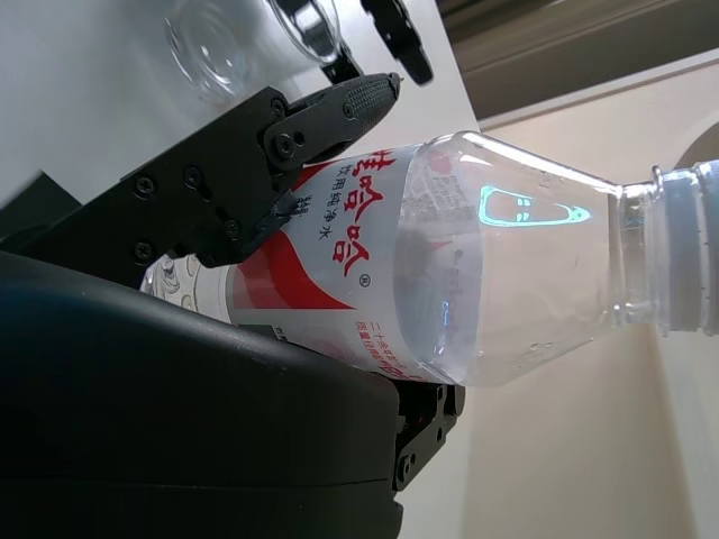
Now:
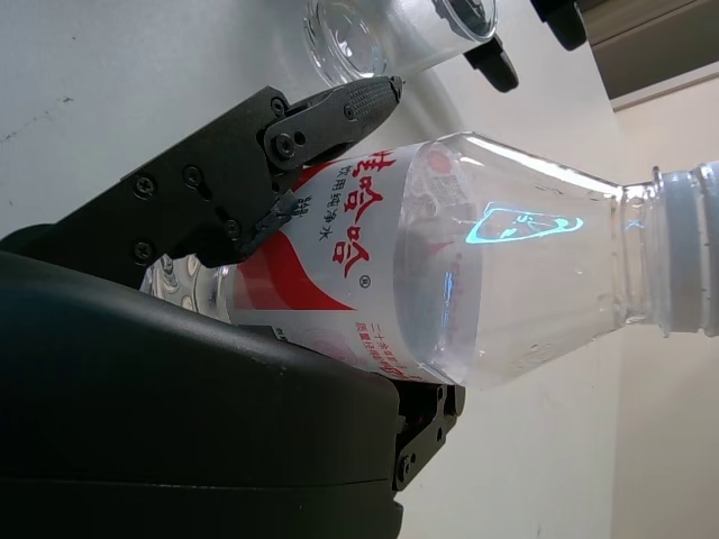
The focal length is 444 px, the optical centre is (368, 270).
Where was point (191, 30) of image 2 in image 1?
[47, 27]
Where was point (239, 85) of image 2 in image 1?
[100, 84]
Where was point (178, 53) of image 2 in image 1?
[31, 47]
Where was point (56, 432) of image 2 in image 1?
on the gripper
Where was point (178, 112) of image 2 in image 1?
[31, 104]
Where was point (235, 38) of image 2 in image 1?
[96, 39]
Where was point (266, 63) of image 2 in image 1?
[129, 65]
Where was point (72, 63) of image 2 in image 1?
out of view
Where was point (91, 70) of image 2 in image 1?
out of view
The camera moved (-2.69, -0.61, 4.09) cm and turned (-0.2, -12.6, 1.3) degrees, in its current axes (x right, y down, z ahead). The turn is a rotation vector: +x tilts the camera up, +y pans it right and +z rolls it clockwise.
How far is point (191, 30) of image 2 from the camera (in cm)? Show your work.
In image 1: (47, 27)
Lens distortion: small
Corrected for the turn = (47, 27) rotated by (0.2, 12.6, -1.3) degrees = (172, 60)
Parallax in y = 60 - 30 = 30 px
Pixels from centre = 60 - 270 = -210 px
Depth = (focal length · move down - pixels from centre · move ahead) / parallax = (444 · (-0.61) - (-210) · 4.09) / 30 = (-270.84 - (-858.9)) / 30 = 588.06 / 30 = 19.6 cm
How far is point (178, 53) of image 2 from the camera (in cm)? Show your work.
In image 1: (31, 47)
Lens distortion: small
Corrected for the turn = (31, 47) rotated by (0.2, 12.6, -1.3) degrees = (160, 79)
Parallax in y = 79 - 53 = 26 px
Pixels from centre = 79 - 270 = -191 px
Depth = (focal length · move down - pixels from centre · move ahead) / parallax = (444 · (-0.61) - (-191) · 4.09) / 26 = (-270.84 - (-781.19)) / 26 = 510.35 / 26 = 19.6 cm
